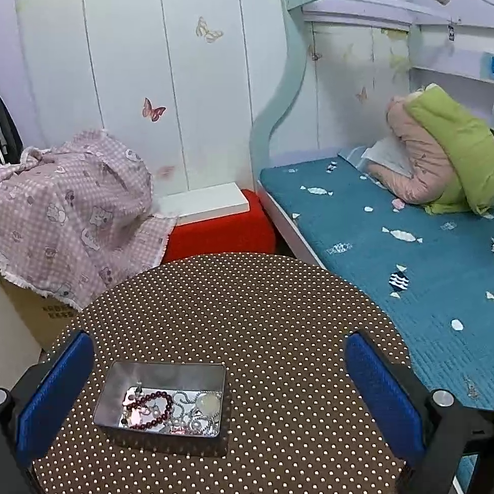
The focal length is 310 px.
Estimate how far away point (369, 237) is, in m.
1.088
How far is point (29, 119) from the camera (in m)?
1.311
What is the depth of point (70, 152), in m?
1.168
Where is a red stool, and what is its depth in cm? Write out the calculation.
Pixel: (249, 231)
Edge pixels: (174, 228), (269, 220)
Span in the image = sqrt((269 - 174)**2 + (228 - 220)**2) = 95 px
Actual span ~ 46.9 cm
Distance from the camera = focal length * actual span / span in the image = 310 * 46.9 / 95 = 153.0 cm
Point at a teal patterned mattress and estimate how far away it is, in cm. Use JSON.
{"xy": [474, 307], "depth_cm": 69.6}
